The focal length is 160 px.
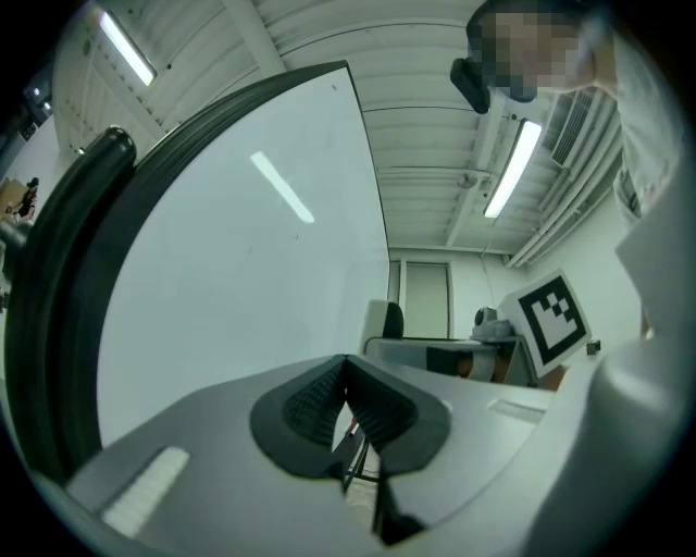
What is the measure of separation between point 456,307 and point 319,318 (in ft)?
7.834

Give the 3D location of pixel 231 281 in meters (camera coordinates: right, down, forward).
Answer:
(-0.068, 0.002, 0.084)

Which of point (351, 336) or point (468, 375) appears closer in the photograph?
point (468, 375)

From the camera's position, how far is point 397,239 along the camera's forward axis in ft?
8.391

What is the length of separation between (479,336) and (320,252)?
0.186 m

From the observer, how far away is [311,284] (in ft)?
0.563

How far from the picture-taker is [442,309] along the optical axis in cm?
213.1

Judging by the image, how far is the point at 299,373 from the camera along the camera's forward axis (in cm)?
7.8

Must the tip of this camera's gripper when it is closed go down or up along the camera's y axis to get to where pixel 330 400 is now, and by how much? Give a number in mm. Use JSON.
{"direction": "down", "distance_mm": 22}

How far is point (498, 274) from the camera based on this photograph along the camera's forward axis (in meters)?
1.991

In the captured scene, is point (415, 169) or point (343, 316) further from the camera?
point (415, 169)

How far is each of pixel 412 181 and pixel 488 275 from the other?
1.801m

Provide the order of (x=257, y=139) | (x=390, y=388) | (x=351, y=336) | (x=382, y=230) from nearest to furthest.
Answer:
(x=390, y=388), (x=257, y=139), (x=351, y=336), (x=382, y=230)

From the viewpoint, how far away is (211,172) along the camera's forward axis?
2.50 inches

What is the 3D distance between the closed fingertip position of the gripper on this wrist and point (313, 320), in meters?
0.083

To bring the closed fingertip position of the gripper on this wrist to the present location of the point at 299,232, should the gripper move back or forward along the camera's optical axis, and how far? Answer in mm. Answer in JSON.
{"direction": "forward", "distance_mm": 37}

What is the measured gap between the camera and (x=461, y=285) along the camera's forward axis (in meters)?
2.097

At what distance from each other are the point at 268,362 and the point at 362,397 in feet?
0.245

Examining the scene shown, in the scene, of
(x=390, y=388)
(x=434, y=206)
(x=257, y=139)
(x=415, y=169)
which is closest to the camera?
(x=390, y=388)

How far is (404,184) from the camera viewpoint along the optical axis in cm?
166.1

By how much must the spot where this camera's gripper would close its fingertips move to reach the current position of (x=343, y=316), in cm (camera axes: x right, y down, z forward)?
(-1.7, 1.1, 15.8)

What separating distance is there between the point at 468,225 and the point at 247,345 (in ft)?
8.628

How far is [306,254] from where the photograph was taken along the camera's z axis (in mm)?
160

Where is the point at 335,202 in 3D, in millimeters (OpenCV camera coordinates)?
(-18, -106, 221)

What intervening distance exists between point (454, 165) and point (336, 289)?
1890 millimetres

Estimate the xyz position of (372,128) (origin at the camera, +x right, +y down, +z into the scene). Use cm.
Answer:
(21.7, -134.1, 117.1)

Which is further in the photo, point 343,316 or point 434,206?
point 434,206
